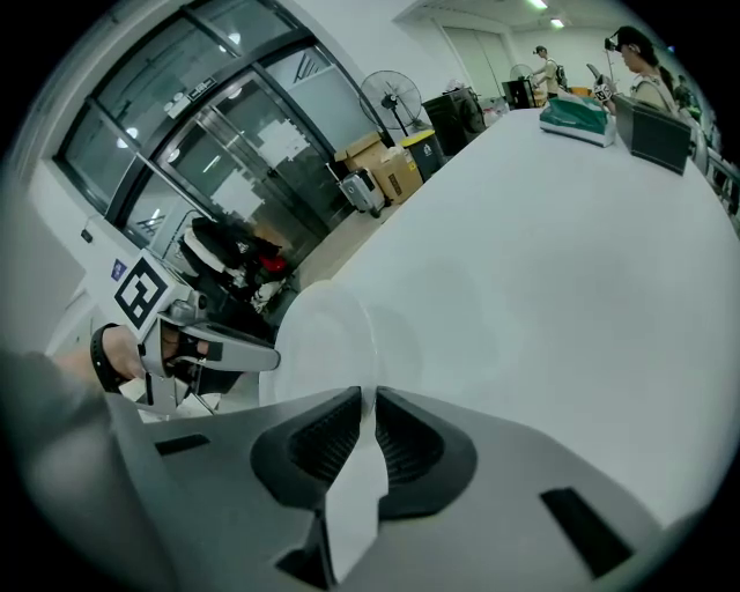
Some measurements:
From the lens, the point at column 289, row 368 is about 176 millimetres away.
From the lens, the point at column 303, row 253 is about 2453 millimetres away.
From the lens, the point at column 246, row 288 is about 1872 millimetres away.
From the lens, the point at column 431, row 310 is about 166 millimetres away.
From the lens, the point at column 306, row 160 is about 1825 millimetres away.
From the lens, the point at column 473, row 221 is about 193 millimetres away.
